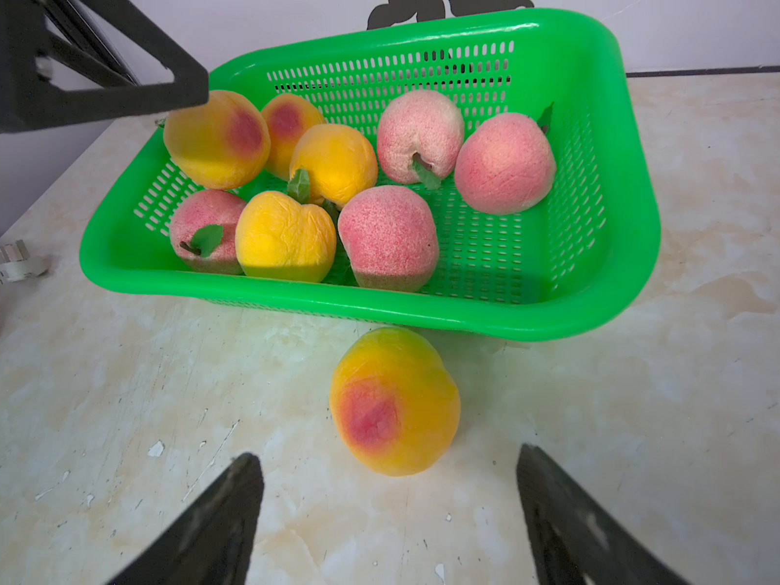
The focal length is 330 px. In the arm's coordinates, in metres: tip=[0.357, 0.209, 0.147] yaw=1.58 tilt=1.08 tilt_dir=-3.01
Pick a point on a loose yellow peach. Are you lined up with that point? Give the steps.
Loose yellow peach: pixel (394, 399)
Where the gripper would land if it went straight down: (437, 501)
Gap right in the picture ≈ -0.012 m
Gap up in the picture ≈ 0.038 m
Picture right, in the arm's axes = (cos(yaw), sin(yaw)) = (cos(1.58), sin(1.58)) = (-0.009, 1.000)
Picture up, in the arm's axes = (-sin(yaw), cos(yaw)) = (-1.000, -0.009)
Move = gap right × picture right + gap up × picture up = -0.012 × (-0.009, 1.000) + 0.038 × (-1.000, -0.009) = (-0.038, -0.012) m
Target = tip + move = (0.357, 0.209) + (-0.038, -0.012) = (0.319, 0.197) m
Length of the move = √((-0.038)² + (-0.012)²) = 0.040 m
Lined up (within 0.02 m)? 0.040 ≥ 0.02, so no
